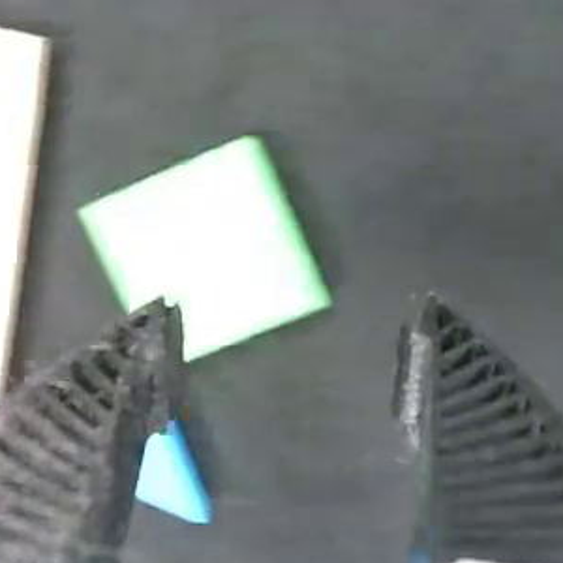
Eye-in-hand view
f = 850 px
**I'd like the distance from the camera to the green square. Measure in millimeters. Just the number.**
164

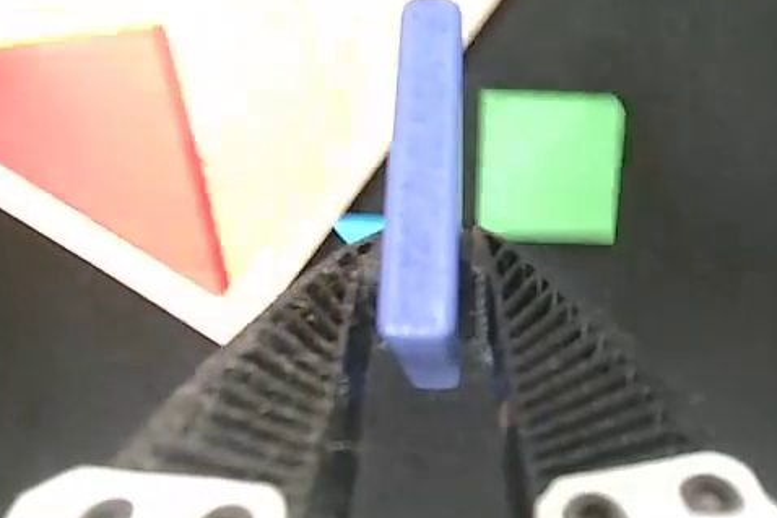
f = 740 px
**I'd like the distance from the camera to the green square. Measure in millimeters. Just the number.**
191

